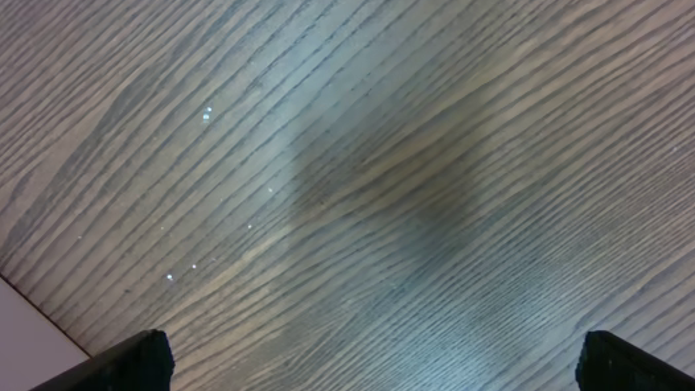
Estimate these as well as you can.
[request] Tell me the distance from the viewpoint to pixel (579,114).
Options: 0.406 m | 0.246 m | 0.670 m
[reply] 0.246 m
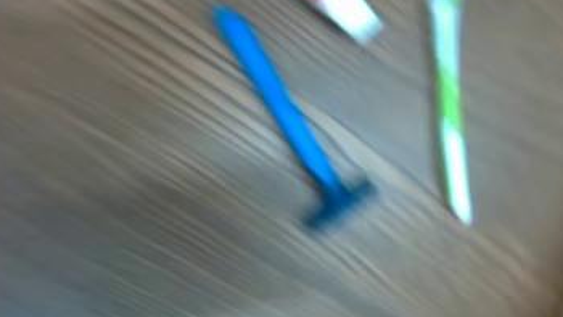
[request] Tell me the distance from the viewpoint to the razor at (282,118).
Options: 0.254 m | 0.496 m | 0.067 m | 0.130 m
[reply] 0.254 m
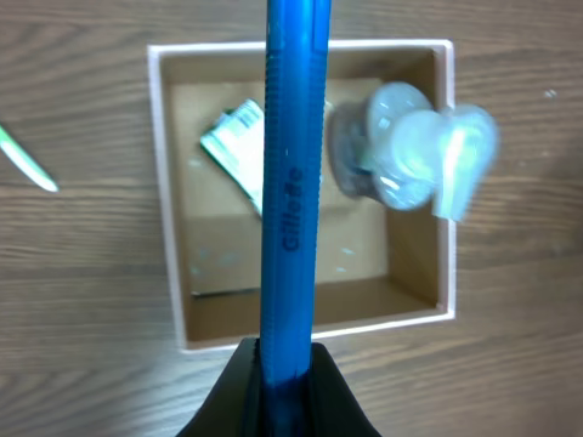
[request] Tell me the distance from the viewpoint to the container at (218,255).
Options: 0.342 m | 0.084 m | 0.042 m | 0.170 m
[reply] 0.342 m
